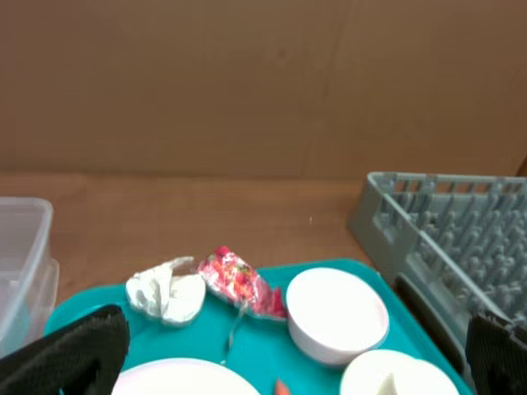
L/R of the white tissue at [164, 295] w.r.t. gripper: Left
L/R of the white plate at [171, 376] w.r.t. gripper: Left
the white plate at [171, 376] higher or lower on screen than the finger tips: Lower
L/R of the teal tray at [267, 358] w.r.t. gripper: Left
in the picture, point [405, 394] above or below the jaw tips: Below
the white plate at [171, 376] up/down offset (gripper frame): 0.22 m down
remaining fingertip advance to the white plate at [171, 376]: 0.15 m
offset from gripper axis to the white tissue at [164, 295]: 0.14 m left, 0.18 m down
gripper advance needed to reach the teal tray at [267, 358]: 0.20 m
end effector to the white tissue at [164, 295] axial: 0.21 m
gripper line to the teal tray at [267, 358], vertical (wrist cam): 0.26 m down
